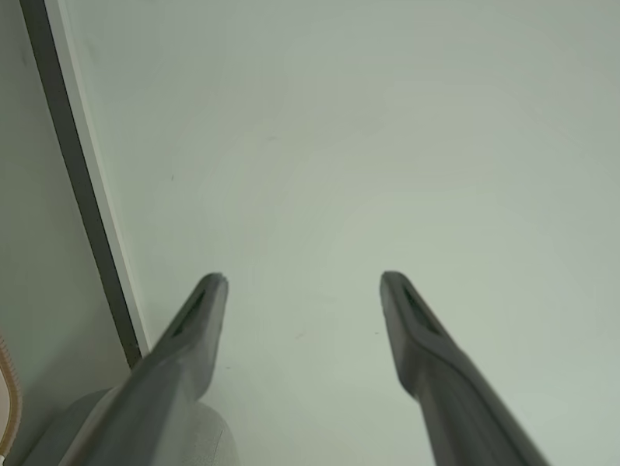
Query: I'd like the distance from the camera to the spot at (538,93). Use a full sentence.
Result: The distance from the camera to the spot at (538,93) is 0.586 metres.
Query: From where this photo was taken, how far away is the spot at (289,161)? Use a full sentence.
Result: The distance between the camera and the spot at (289,161) comes out to 0.655 metres.
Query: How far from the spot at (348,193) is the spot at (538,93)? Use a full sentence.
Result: The actual distance between the spot at (538,93) and the spot at (348,193) is close to 0.323 metres.
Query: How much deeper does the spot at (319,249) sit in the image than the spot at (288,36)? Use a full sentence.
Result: The depth of the spot at (319,249) minus the depth of the spot at (288,36) comes out to 0.161 metres.
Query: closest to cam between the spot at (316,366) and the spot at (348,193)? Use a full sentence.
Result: Looking at the spot at (316,366) and the spot at (348,193), what sits nearer the lens is the spot at (348,193).
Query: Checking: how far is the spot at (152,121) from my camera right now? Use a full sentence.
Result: Relative to the camera, the spot at (152,121) sits at a depth of 0.638 metres.
